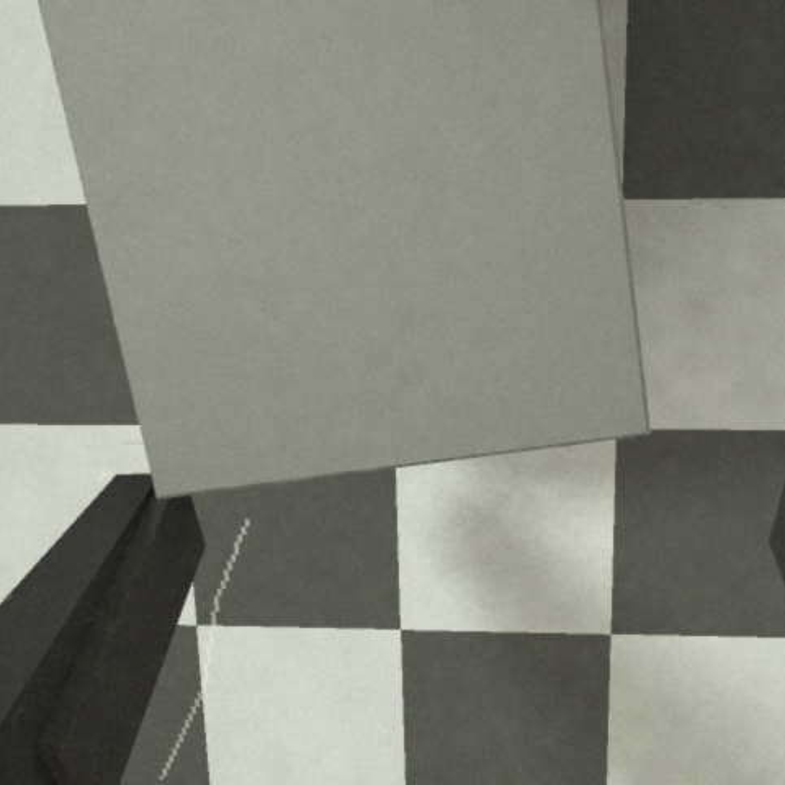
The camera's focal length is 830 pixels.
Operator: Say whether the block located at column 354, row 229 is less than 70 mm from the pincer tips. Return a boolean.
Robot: true
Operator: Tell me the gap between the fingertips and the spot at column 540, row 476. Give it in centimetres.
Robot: 4.4 cm
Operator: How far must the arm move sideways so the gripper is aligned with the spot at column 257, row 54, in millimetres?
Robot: 19 mm to the left
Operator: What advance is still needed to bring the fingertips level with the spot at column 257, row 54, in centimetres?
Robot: 0.6 cm
